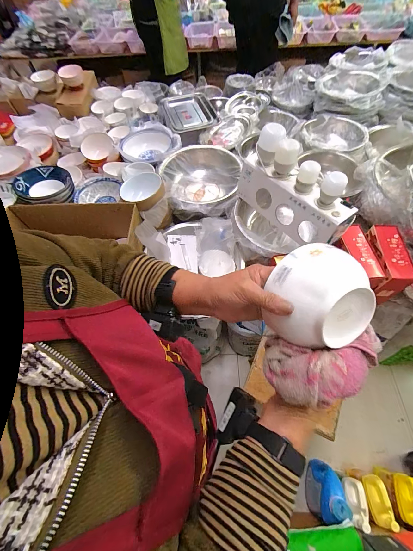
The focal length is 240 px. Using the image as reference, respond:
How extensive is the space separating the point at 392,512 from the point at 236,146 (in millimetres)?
1548

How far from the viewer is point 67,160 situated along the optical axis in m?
1.193

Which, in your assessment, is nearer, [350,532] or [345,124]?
[350,532]

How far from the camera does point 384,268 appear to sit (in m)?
0.759

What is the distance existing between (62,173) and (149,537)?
108.6 cm

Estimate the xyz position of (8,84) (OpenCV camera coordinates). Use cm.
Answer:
(-106.5, -102.4, 129.5)

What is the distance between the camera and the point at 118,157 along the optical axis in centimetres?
108.2

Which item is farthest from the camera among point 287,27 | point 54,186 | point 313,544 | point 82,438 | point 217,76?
point 217,76

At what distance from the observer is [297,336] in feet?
1.006

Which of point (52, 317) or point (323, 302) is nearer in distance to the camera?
point (52, 317)

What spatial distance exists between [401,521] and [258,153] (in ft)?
4.522

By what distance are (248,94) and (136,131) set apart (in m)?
0.661

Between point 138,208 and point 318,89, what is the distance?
1.253 m

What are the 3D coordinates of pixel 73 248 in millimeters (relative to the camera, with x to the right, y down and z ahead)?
(-178, -37, 323)

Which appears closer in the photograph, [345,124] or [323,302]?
[323,302]

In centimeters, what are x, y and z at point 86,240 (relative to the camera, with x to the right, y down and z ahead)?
(-18.4, -5.3, 37.0)

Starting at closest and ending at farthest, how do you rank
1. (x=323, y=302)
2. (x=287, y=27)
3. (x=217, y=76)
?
1. (x=323, y=302)
2. (x=287, y=27)
3. (x=217, y=76)

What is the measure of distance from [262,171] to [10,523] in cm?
89.1

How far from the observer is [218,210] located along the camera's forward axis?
3.151ft

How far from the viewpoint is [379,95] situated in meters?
1.211

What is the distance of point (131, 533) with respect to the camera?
0.571ft

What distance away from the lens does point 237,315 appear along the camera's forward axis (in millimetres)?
337

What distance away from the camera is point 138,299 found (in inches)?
14.41
